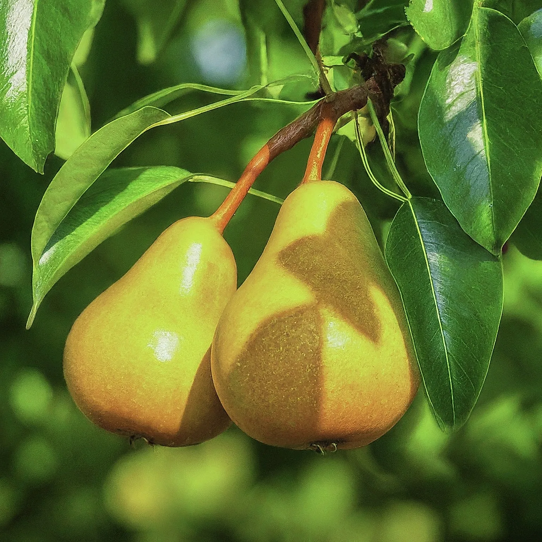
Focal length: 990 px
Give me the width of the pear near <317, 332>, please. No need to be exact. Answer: around 6cm
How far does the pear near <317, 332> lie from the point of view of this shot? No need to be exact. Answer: around 32cm
